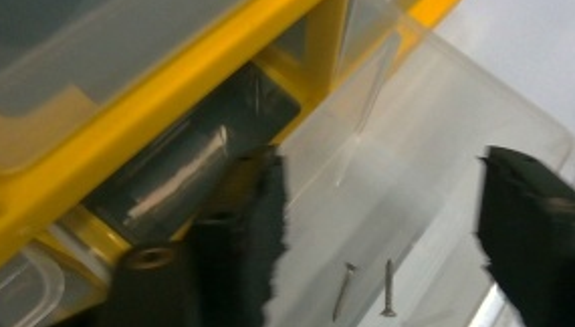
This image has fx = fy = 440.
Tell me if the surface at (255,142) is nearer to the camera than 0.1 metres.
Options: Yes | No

No

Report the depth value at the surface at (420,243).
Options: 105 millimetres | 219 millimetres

219 millimetres

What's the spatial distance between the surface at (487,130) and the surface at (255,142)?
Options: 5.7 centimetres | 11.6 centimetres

11.6 centimetres

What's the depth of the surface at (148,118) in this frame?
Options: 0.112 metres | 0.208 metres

0.112 metres

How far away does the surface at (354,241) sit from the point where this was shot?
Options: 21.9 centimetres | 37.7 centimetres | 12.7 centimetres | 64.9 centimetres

21.9 centimetres

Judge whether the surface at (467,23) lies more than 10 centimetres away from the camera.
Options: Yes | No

Yes

